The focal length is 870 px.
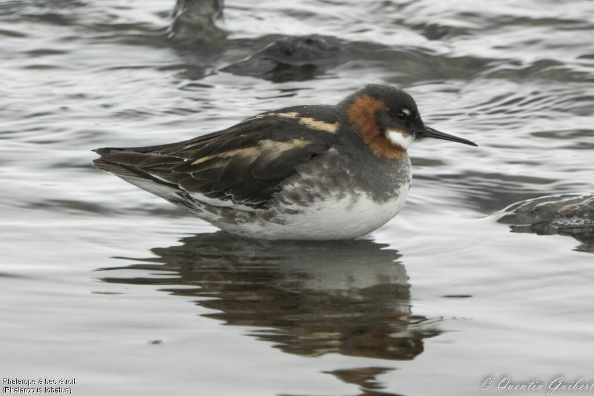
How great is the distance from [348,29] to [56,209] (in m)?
9.16

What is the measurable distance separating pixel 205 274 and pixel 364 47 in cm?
902

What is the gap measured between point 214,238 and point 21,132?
3.86 metres

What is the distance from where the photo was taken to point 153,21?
16.5 metres

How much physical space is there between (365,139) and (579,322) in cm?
285

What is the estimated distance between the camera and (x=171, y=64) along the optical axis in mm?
14391

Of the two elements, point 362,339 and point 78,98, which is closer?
point 362,339

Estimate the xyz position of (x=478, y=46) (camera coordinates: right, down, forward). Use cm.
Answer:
(310, -260, 1489)

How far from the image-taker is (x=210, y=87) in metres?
13.4

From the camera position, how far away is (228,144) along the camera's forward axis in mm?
8008

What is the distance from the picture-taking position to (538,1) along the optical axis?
16.6 m

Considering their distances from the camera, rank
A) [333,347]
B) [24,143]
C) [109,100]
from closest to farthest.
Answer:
[333,347] < [24,143] < [109,100]

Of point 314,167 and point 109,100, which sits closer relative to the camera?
point 314,167

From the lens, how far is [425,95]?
13.1 meters

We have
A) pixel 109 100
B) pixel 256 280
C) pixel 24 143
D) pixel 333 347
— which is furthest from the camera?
pixel 109 100

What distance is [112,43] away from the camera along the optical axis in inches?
606

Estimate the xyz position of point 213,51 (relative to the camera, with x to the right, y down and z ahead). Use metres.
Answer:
(-1.47, -2.57, 15.22)

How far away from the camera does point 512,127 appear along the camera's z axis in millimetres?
11352

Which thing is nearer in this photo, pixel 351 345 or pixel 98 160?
pixel 351 345

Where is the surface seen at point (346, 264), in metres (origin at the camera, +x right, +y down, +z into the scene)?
(0.41, 0.55, 7.23)

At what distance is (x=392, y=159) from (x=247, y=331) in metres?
2.87

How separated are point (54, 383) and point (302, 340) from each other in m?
1.52

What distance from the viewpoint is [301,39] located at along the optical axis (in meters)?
14.7
